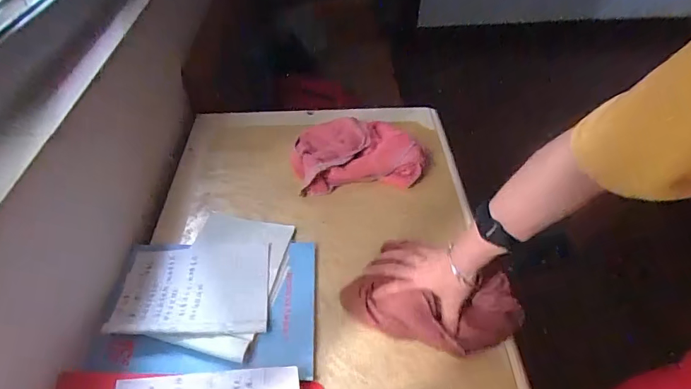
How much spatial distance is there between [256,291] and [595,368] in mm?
422

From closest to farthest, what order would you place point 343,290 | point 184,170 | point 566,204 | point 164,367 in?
point 566,204, point 164,367, point 343,290, point 184,170

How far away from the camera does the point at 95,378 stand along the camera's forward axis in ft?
1.52

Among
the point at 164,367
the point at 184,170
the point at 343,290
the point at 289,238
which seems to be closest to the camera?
the point at 164,367

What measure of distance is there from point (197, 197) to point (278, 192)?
0.463 feet

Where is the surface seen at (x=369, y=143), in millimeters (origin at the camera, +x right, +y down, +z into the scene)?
(43, -95, 801)

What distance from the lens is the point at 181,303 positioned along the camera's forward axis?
0.56m

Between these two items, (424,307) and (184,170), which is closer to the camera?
(424,307)

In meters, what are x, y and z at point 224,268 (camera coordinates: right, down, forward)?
(-0.180, 0.109, 0.616)

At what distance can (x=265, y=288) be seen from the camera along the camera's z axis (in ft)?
1.95

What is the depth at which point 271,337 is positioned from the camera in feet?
1.78

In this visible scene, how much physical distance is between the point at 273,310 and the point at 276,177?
0.27 meters

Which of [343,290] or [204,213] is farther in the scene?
[204,213]

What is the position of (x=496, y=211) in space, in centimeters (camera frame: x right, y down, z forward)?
(16.3, 1.8, 48.4)

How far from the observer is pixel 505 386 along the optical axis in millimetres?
503

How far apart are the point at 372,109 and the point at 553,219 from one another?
1.729ft

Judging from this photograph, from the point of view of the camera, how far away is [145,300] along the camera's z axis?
1.848ft

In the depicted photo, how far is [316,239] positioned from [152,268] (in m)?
0.25

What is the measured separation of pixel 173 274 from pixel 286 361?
0.21 m

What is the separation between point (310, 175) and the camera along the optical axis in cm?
73.3

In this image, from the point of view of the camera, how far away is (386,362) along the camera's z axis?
0.54 meters

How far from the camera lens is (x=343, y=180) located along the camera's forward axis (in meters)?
0.75

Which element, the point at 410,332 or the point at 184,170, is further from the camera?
the point at 184,170
